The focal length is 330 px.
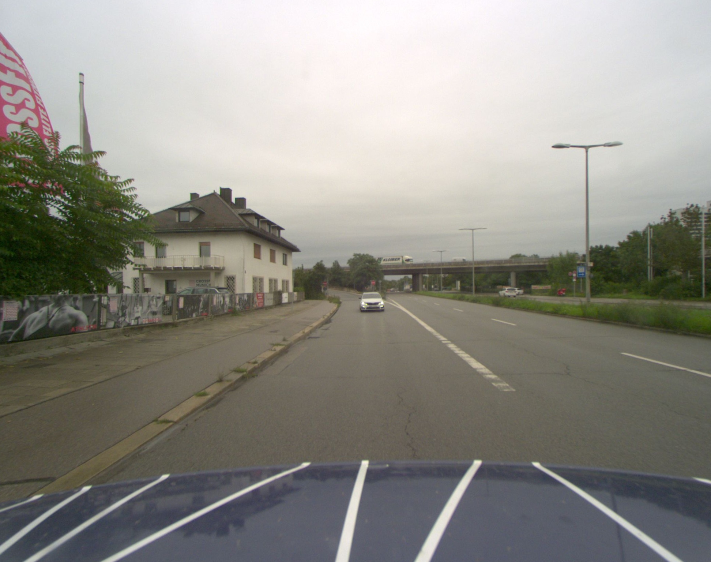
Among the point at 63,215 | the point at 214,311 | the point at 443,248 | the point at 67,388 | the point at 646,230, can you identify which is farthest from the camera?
the point at 443,248

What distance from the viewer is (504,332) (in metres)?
10.7

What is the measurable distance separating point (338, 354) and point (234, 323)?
26.5ft

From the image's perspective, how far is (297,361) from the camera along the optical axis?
8.27m

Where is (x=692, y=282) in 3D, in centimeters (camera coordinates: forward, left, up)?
(2843, -2973, -13)

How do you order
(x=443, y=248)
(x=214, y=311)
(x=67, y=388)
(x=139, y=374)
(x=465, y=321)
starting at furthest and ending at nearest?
1. (x=443, y=248)
2. (x=214, y=311)
3. (x=465, y=321)
4. (x=139, y=374)
5. (x=67, y=388)

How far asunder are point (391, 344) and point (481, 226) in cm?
3328

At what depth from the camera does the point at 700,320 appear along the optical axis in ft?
28.6

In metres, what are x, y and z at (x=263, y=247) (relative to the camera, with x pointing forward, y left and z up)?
(32.69, 8.89, 3.15)

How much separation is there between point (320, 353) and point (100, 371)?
473 centimetres

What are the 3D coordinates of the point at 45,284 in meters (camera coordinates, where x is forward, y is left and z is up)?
(7.64, 6.90, -0.08)

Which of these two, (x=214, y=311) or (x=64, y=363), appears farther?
(x=214, y=311)

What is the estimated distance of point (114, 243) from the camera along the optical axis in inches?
350

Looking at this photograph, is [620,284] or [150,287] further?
[620,284]

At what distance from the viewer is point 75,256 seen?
27.1ft

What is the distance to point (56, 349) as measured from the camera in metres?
7.91

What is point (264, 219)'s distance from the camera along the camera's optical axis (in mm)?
33722

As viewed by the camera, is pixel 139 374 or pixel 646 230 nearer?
pixel 139 374

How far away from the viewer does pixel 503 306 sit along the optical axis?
74.3 ft

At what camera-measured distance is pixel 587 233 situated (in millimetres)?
16056

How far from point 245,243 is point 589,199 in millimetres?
24357

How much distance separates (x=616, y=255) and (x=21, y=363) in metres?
62.8

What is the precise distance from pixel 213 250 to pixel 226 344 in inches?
843
